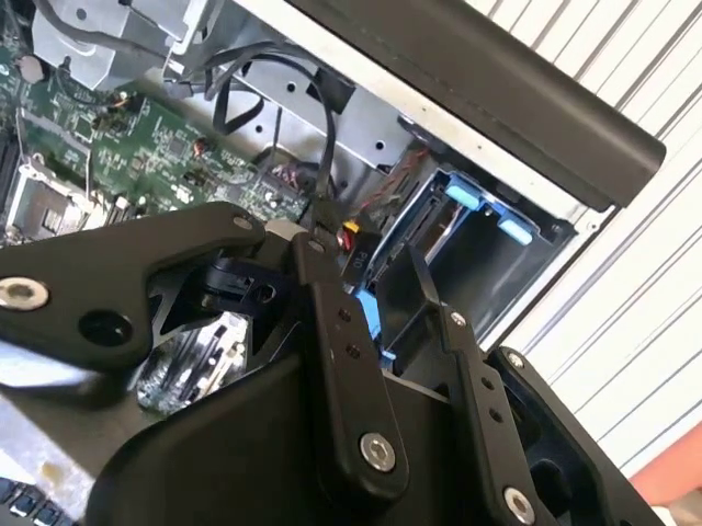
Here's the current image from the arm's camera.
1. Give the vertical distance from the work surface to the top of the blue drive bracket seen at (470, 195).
0.158 meters
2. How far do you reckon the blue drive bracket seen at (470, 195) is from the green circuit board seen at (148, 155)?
0.275 meters
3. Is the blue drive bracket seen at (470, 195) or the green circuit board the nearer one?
the blue drive bracket
